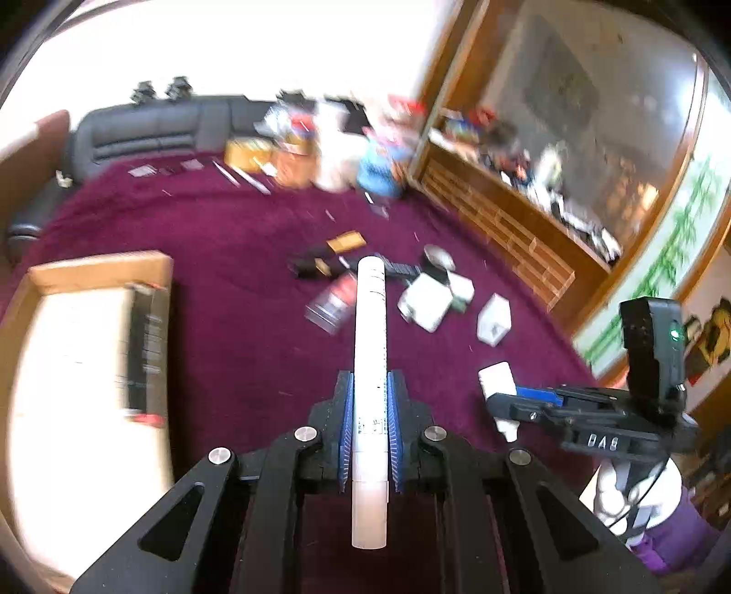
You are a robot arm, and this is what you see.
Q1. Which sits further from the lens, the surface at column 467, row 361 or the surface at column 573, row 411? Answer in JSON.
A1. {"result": "surface at column 467, row 361"}

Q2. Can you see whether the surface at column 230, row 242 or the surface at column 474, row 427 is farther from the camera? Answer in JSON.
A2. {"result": "surface at column 230, row 242"}

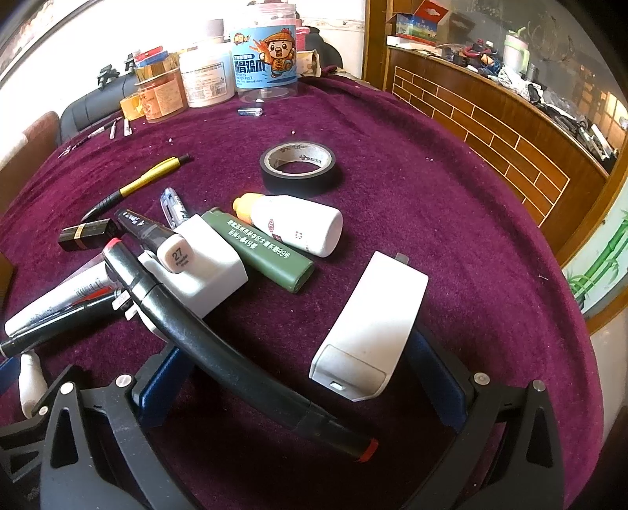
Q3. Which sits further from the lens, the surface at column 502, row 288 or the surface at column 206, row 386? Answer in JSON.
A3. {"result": "surface at column 502, row 288"}

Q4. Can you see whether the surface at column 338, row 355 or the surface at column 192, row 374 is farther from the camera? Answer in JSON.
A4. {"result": "surface at column 192, row 374"}

